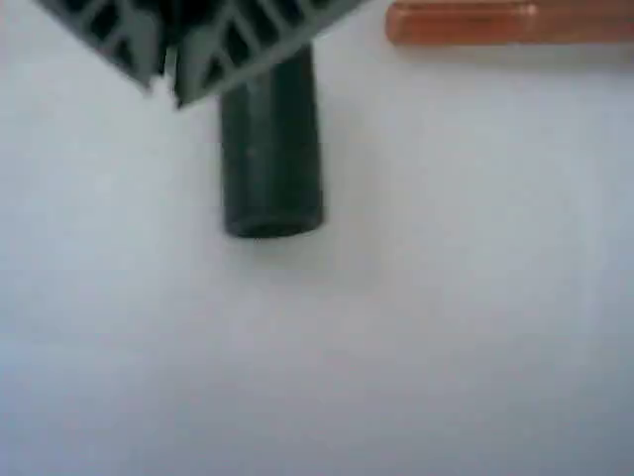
**Depth to the surface at column 363, row 144, please. Answer in a sentence.**
The camera is 186 mm from the surface at column 363, row 144.

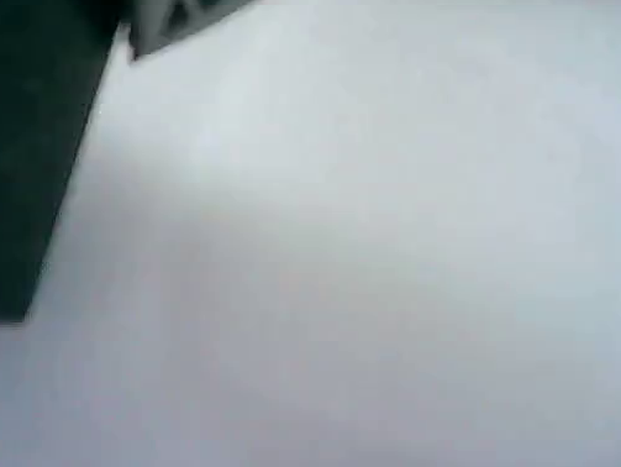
**Depth to the surface at column 182, row 64, please. Answer in a sentence.**
The camera is 145 mm from the surface at column 182, row 64.

